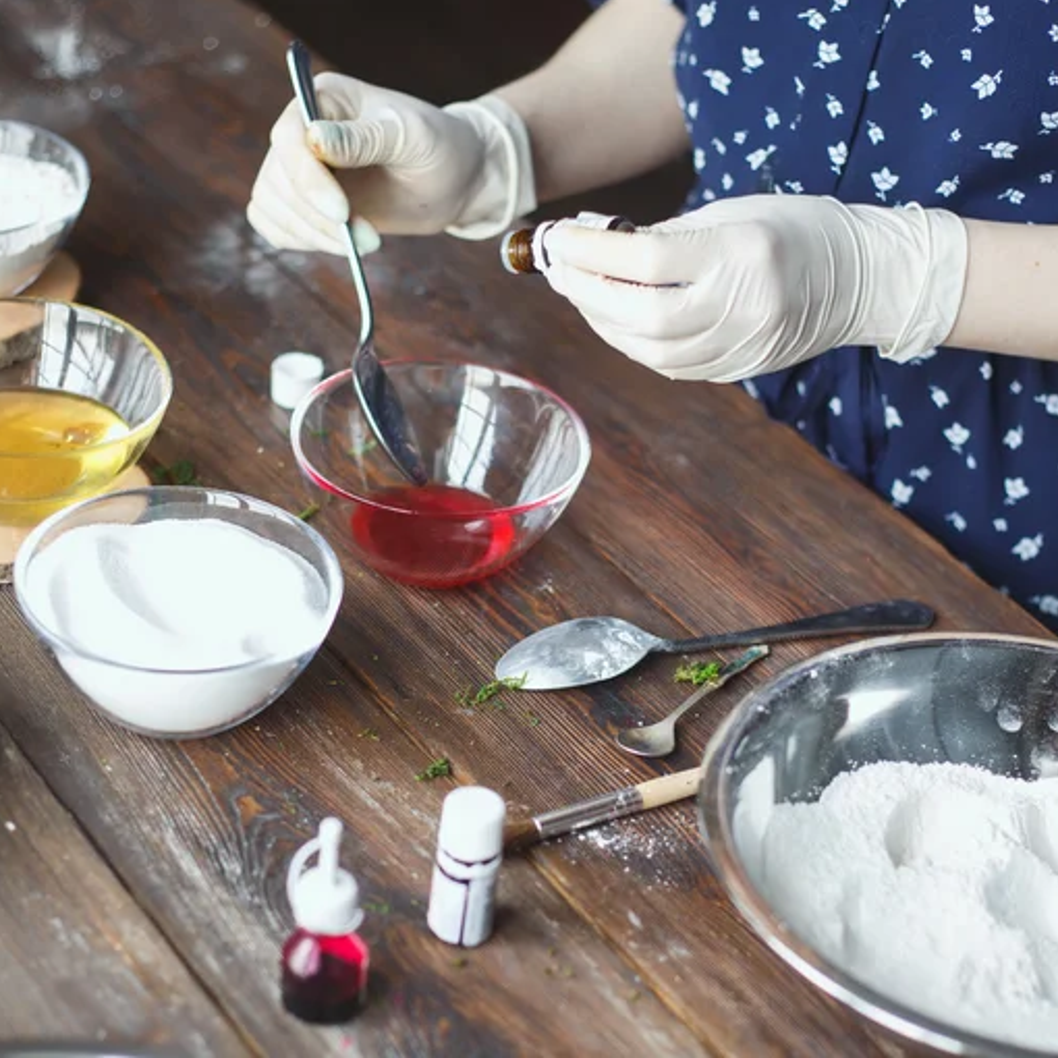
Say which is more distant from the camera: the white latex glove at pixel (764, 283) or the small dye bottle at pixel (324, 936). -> the white latex glove
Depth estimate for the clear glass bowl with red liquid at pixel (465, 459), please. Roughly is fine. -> roughly 45 inches
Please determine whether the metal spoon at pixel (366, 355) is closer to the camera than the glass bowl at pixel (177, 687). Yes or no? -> no
